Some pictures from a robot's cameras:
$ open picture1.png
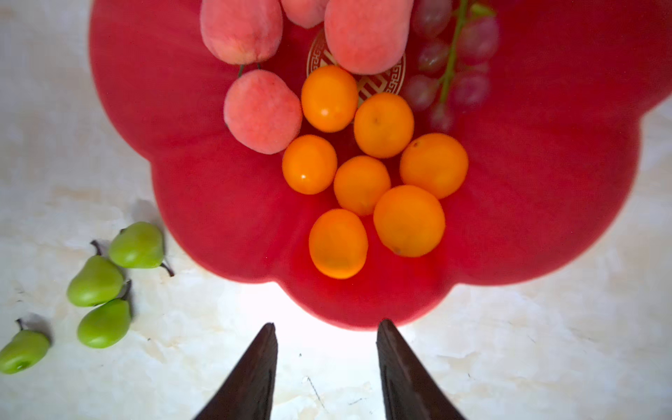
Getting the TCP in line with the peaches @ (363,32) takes 2 centimetres right and 10 centimetres up.
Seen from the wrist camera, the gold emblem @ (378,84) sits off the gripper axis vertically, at 8 centimetres up.
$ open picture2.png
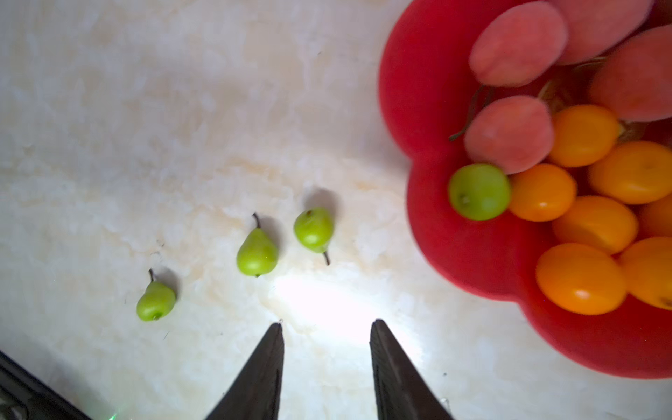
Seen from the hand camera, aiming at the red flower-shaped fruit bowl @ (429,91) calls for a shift up.
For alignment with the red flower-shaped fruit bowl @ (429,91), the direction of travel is right.
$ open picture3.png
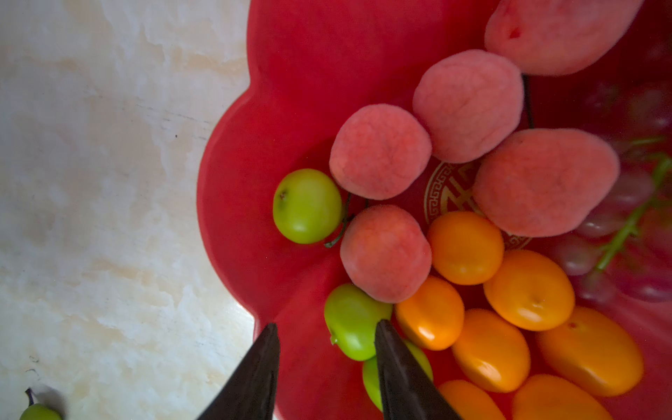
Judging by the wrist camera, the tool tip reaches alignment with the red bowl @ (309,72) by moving up.
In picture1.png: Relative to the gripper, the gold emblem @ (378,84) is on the right.
